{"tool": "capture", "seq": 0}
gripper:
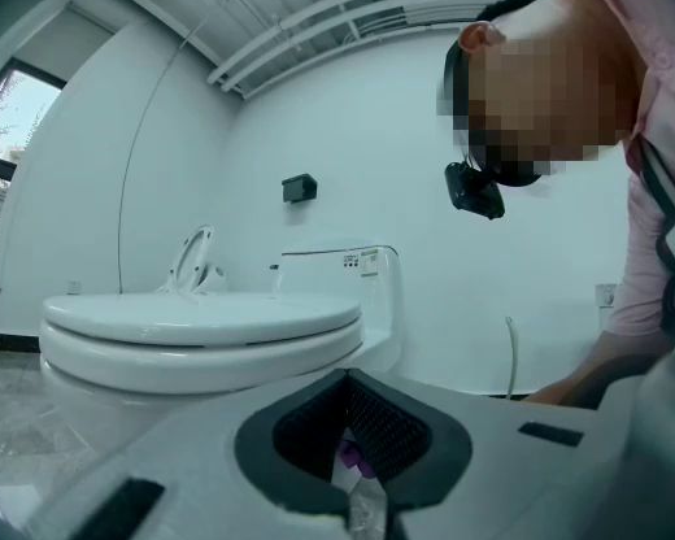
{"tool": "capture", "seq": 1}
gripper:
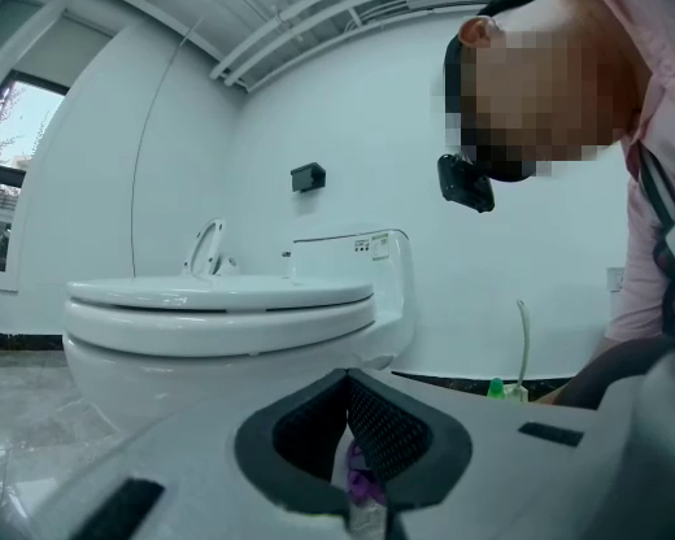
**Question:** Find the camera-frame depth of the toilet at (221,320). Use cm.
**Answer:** Approximately 11.8 centimetres

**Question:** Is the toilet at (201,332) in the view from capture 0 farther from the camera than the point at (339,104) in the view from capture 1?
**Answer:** No

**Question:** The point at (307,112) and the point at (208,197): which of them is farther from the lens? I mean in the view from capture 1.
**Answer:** The point at (208,197)

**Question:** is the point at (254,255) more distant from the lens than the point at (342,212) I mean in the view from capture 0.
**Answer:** Yes

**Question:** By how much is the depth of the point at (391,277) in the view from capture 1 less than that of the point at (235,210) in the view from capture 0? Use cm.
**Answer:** 87.0 centimetres

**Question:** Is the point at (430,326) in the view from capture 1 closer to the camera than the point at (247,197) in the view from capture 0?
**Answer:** Yes

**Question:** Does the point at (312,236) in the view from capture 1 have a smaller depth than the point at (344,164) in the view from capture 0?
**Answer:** Yes

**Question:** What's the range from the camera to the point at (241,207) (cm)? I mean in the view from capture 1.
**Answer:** Approximately 139.0 centimetres

